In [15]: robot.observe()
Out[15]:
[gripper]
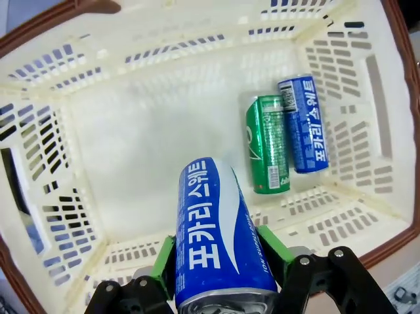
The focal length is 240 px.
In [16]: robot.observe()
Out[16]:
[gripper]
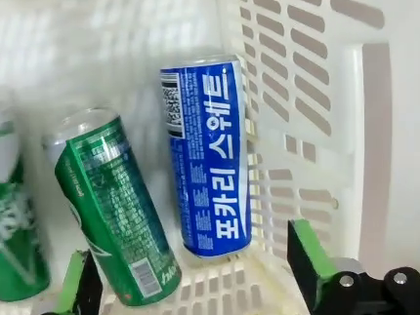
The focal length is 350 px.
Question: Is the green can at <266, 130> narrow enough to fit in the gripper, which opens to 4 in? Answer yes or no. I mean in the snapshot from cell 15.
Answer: yes

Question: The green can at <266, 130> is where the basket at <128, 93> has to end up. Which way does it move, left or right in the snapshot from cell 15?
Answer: right

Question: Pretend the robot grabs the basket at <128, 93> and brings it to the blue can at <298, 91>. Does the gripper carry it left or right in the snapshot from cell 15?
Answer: right

